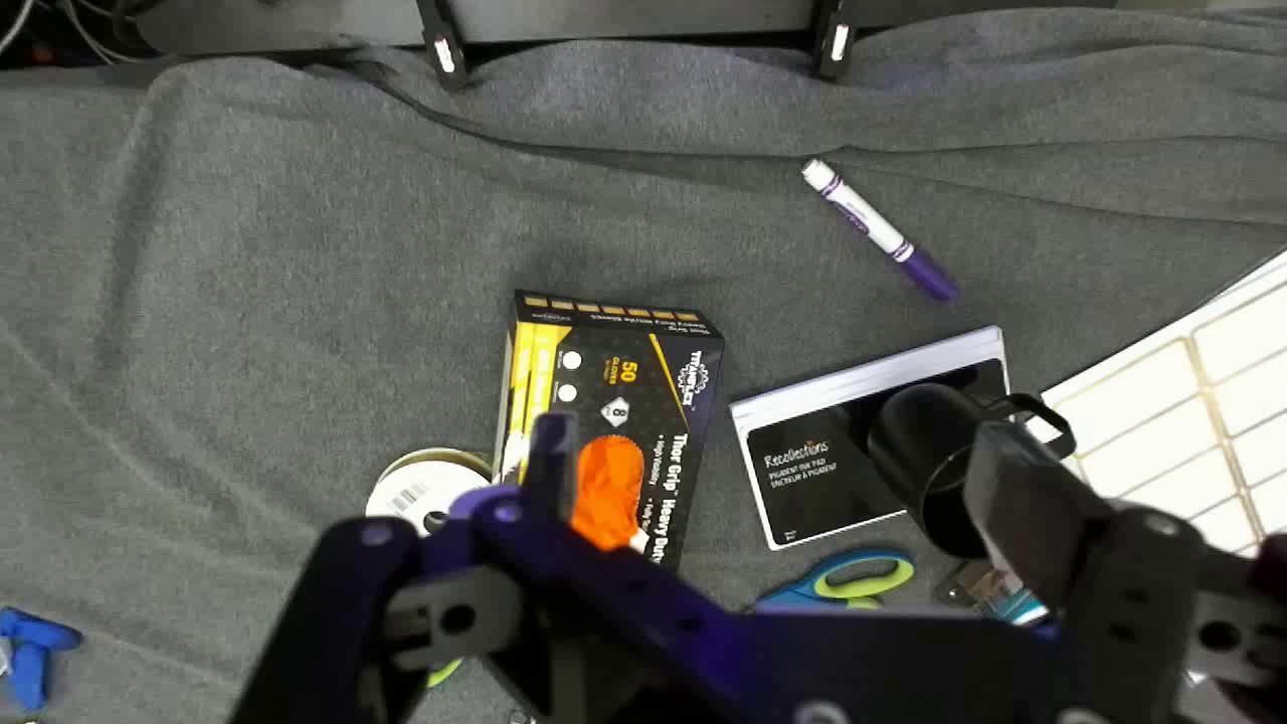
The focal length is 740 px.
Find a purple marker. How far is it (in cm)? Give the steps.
Position in the image: (878, 229)
Endpoints: (807, 163), (953, 297)
Apparent size = √((953 − 807)² + (297 − 163)²) = 198 px
Real size ≈ 13.7 cm
Distance = focal length × real size / apparent size = 740 × 13.7 / 198 = 51.2 cm
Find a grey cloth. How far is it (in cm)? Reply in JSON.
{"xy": [284, 224], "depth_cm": 48.8}
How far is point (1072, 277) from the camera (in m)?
0.517
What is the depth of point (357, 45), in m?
0.456
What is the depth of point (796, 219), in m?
0.496
